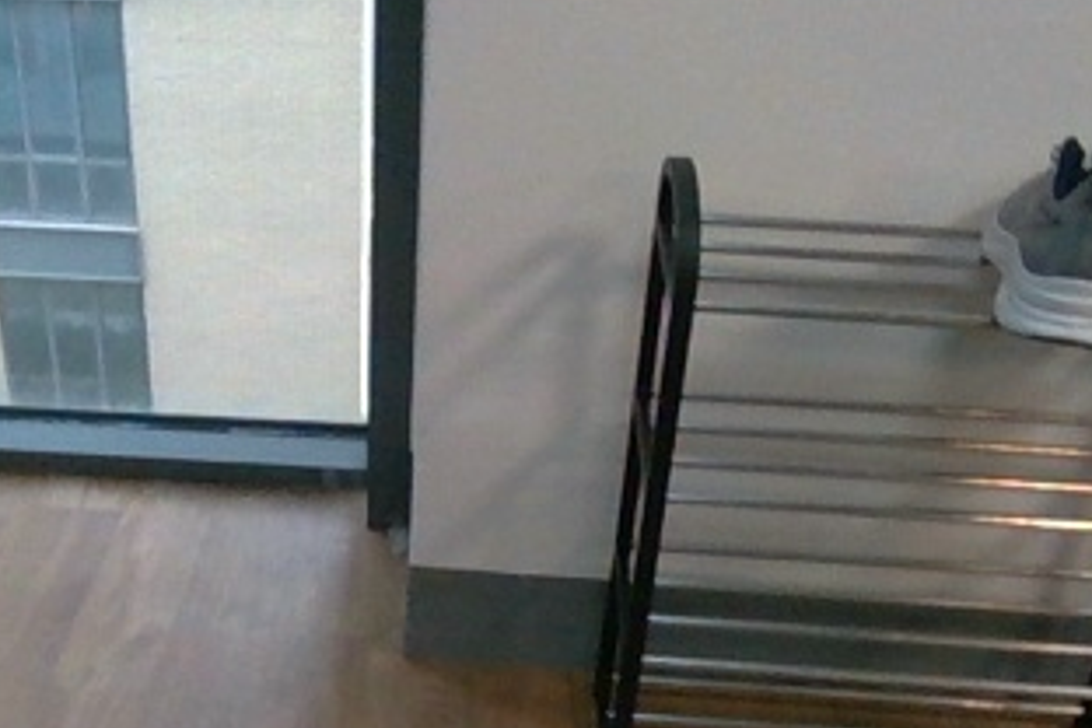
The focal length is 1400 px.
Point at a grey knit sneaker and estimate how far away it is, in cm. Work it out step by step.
Position in the image: (1055, 239)
Edge pixels: (1044, 339), (1073, 138)
Span in pixels = √((1073 − 1044)² + (339 − 138)²) = 203 px
Actual span ≈ 13.9 cm
Distance = focal length × actual span ÷ span in pixels = 1400 × 13.9 ÷ 203 = 95.9 cm
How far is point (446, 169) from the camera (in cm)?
112.6
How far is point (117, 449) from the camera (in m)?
1.703
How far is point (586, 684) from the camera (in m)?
1.295
